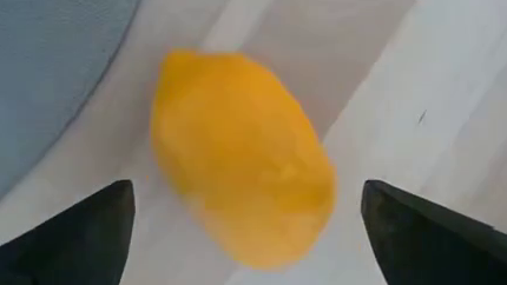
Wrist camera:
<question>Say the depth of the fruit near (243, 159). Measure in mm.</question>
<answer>Approx. 110 mm</answer>
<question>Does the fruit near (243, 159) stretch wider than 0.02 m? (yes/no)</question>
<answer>Yes</answer>
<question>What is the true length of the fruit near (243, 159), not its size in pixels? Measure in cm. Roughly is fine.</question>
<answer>Approx. 7 cm</answer>
